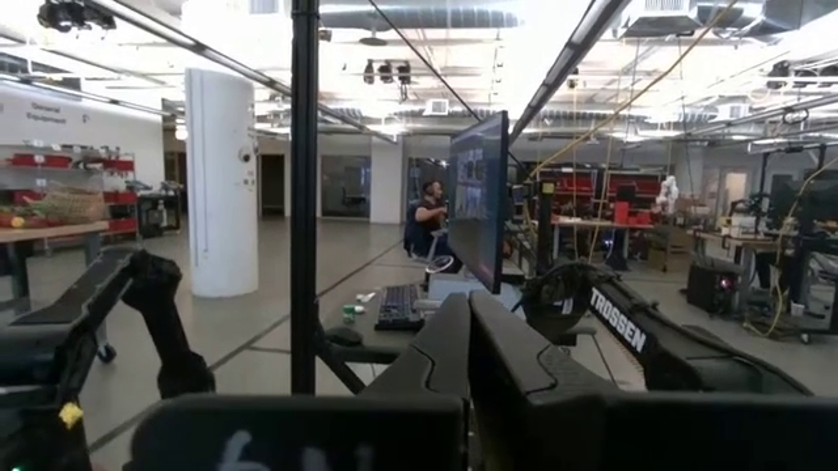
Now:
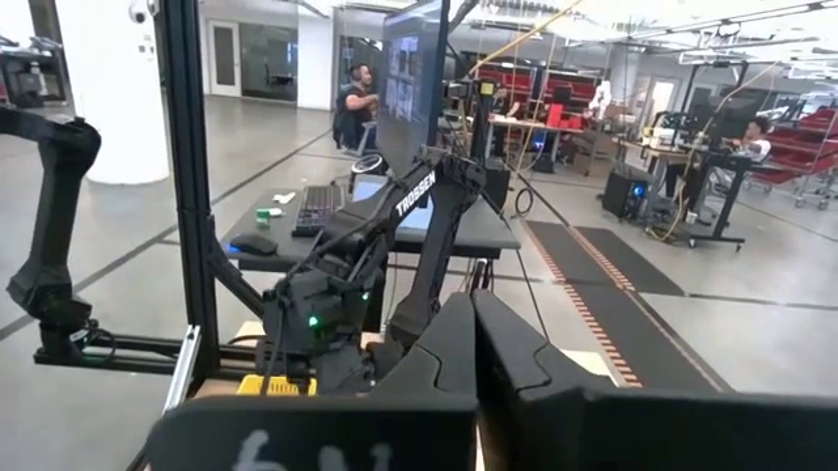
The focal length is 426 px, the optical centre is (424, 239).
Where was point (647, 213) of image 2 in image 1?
[742, 307]
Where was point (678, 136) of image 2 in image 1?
[763, 224]
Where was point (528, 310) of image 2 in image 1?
hidden
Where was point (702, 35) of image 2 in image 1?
[767, 125]
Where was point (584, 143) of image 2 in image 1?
[657, 238]
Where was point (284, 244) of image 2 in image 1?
[368, 335]
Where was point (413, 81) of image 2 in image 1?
[479, 186]
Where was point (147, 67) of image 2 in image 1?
[248, 196]
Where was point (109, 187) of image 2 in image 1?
[208, 300]
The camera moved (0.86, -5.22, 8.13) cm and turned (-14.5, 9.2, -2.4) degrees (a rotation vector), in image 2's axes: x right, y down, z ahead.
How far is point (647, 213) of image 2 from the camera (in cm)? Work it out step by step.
In image 1: (742, 307)
Lens distortion: small
With the camera's turn undone = (742, 307) rotated by (14.5, -9.2, 2.4) degrees = (643, 208)
Shift in y = 208 - 213 = -5 px, too small to triangulate
Depth ≈ 452.3 cm
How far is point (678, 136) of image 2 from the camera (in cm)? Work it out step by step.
In image 1: (763, 224)
Lens distortion: small
With the camera's turn undone = (763, 224) rotated by (14.5, -9.2, 2.4) degrees = (675, 132)
Shift in y = 132 - 136 = -4 px, too small to triangulate
Depth ≈ 450.0 cm
